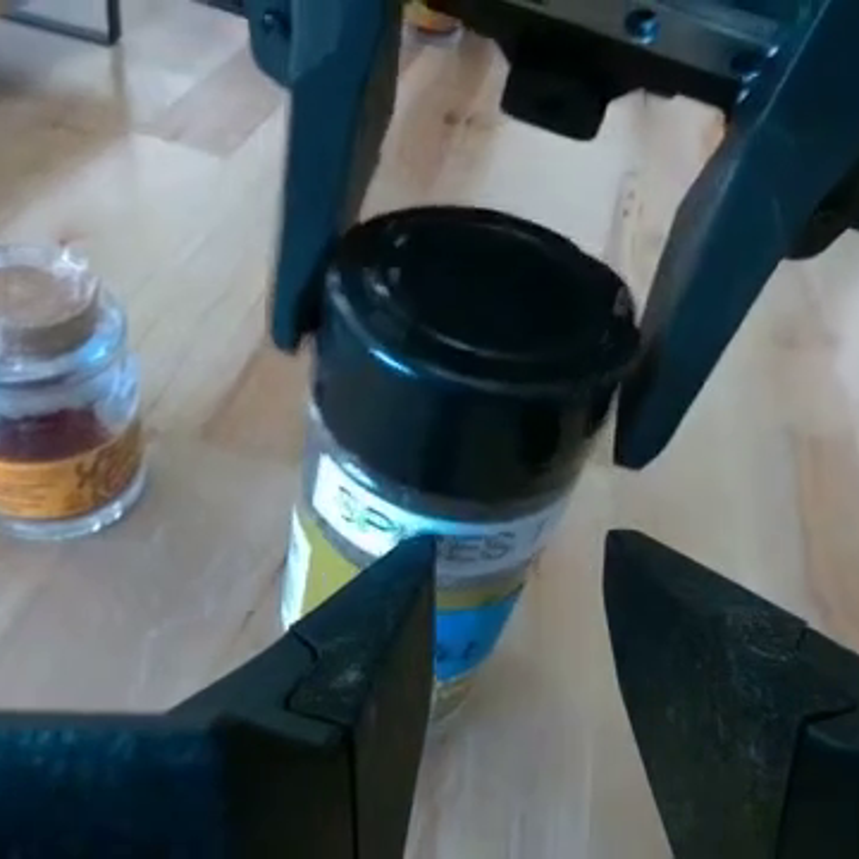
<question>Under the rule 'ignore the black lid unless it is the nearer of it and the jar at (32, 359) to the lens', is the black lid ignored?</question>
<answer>no</answer>
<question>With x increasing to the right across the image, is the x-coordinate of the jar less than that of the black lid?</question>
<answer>yes</answer>
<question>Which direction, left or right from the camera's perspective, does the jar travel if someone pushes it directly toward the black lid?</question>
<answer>right</answer>
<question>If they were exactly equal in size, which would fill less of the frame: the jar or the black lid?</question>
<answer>the jar</answer>
